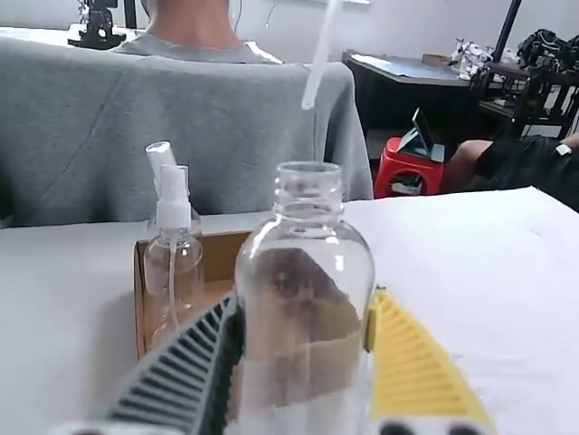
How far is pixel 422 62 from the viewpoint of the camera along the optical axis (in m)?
2.227

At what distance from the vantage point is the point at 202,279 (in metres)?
0.317

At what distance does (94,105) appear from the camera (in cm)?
41.8

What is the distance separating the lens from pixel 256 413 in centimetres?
12.1

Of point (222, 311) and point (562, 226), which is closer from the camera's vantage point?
point (222, 311)

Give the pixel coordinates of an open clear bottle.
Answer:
[306,273]

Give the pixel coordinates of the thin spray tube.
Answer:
(318, 63)

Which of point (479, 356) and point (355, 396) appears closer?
point (355, 396)

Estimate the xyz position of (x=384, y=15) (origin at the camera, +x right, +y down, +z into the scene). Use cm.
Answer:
(51.7, -111.2, 225.2)

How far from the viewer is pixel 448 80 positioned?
1.815 meters

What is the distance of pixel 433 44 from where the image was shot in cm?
241.6

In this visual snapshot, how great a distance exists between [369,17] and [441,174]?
1.145 m

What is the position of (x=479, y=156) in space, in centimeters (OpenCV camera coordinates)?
(67.4, -22.3, 146.7)

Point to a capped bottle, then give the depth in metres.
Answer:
[171,258], 0.284 metres

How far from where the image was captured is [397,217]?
56.0cm

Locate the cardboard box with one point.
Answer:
(217, 266)

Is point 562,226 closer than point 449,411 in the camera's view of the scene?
No

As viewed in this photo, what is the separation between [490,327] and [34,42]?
1.710 ft

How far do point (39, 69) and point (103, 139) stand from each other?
0.084m

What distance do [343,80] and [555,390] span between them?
39.1 cm

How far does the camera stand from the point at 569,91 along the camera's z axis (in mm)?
1597
